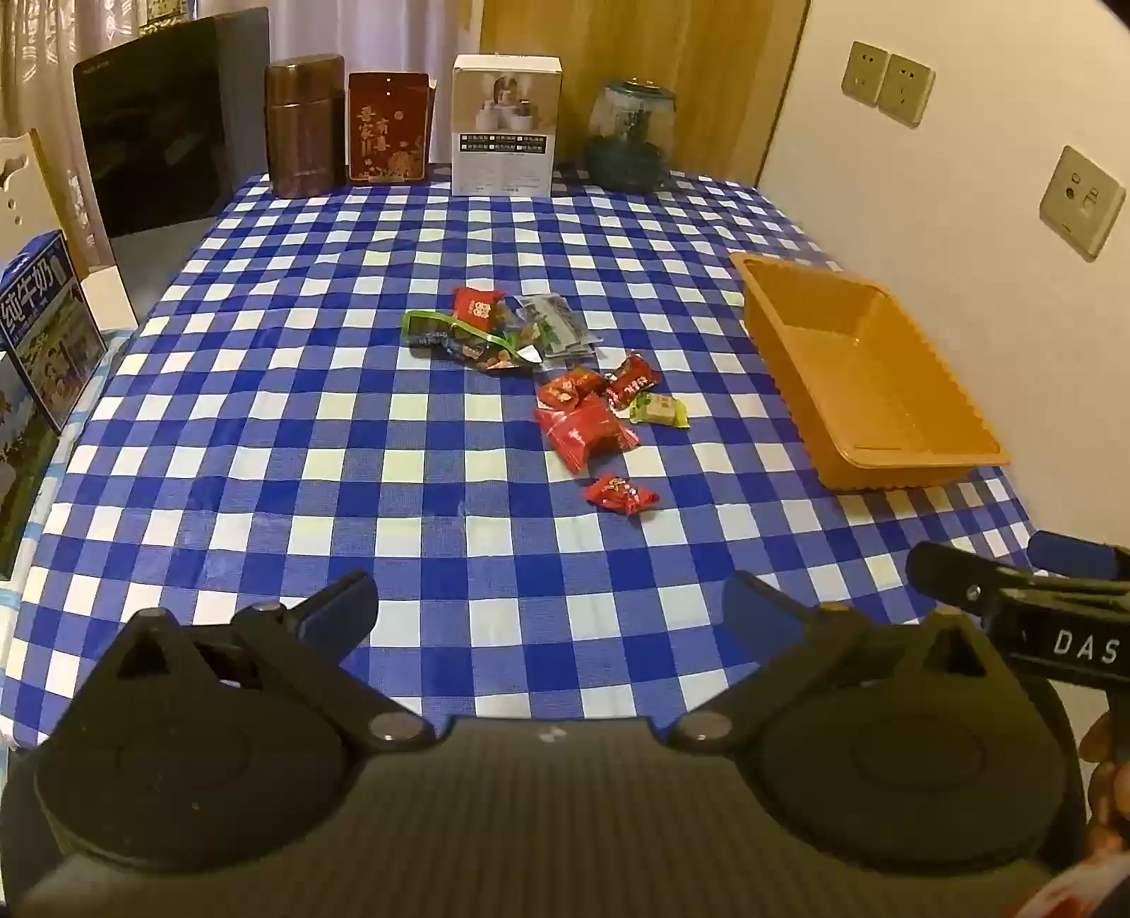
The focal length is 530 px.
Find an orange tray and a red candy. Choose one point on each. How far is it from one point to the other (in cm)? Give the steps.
Orange tray: at (881, 416), depth ≈ 44.4 cm
Red candy: at (609, 492), depth ≈ 33.7 cm
Gap in the image plane ≈ 29.3 cm
Depth gap = 44.4 - 33.7 = 10.7 cm
Distance = √(gap in the image plane² + depth gap²) = √(29.3² + 10.7²) = 31.2 cm
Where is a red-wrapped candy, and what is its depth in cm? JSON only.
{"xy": [583, 431], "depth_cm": 34.7}
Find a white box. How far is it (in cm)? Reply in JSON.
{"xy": [503, 97], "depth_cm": 55.1}
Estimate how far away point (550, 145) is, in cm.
60.9
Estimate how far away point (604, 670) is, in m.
0.268
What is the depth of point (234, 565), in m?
0.275
